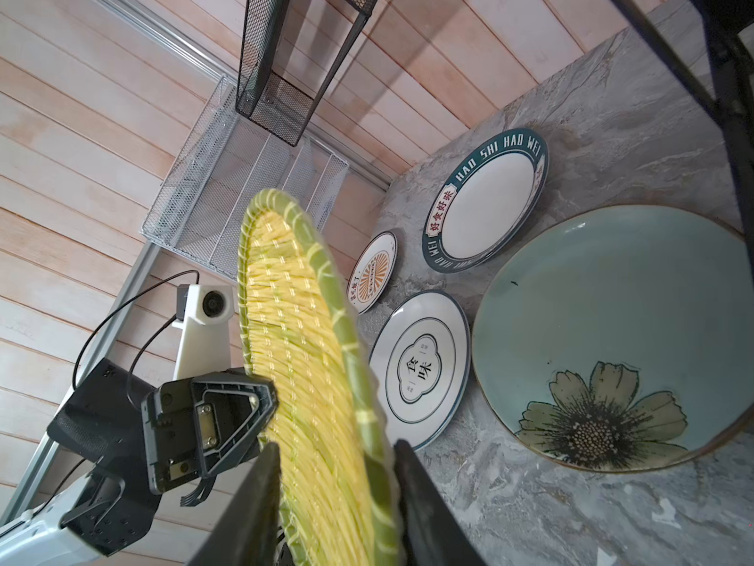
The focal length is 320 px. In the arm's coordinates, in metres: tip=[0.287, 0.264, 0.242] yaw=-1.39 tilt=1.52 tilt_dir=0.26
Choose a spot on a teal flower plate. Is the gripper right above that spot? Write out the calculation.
Teal flower plate: pixel (614, 319)
Spot straight below the gripper: below the picture
Gap right in the picture: about 0.062 m
Gap up in the picture: about 0.140 m
Picture right, in the arm's axes = (cos(yaw), sin(yaw)) = (cos(-1.39), sin(-1.39)) = (0.180, -0.984)
Picture up, in the arm's axes = (-sin(yaw), cos(yaw)) = (0.984, 0.180)
Move = gap right * picture right + gap up * picture up = 0.062 * (0.180, -0.984) + 0.140 * (0.984, 0.180) = (0.149, -0.036) m
Goal = tip + move = (0.287, 0.264) + (0.149, -0.036) = (0.436, 0.228) m
Length of the move = sqrt(0.149^2 + (-0.036)^2) = 0.153 m
Lined up (within 0.02 m)? 0.153 >= 0.02, so no
